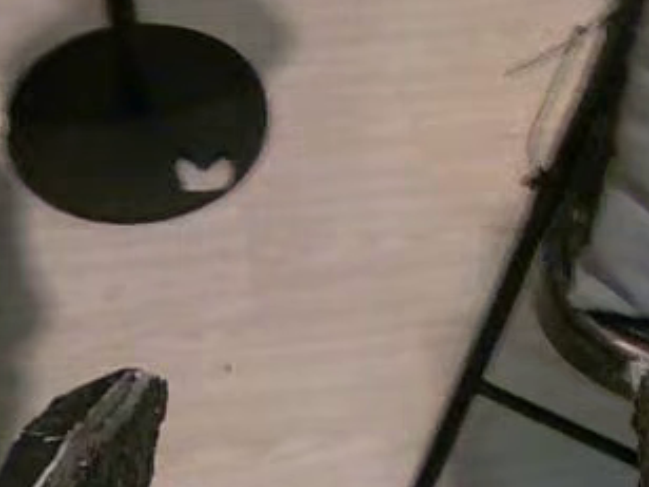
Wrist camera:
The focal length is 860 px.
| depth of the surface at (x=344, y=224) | 95 centimetres. |
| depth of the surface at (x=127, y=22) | 90 centimetres. |
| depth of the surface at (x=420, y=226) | 96 centimetres. |
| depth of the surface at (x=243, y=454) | 81 centimetres. |
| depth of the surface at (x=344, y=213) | 96 centimetres. |
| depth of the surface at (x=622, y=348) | 45 centimetres. |
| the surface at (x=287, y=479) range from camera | 80 centimetres. |
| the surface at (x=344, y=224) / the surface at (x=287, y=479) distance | 29 centimetres. |
